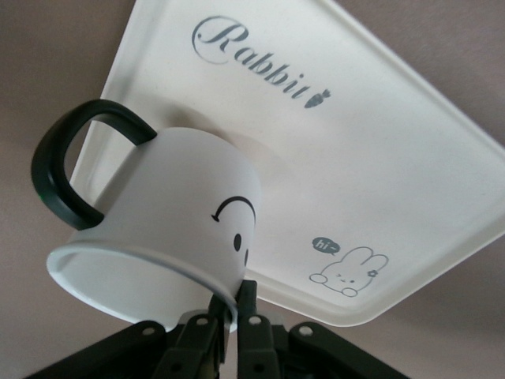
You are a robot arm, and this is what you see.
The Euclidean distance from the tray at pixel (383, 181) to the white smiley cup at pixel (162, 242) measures 17 cm.
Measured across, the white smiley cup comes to 10 cm.
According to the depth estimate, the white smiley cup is 12 cm from the camera.
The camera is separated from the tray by 22 cm.
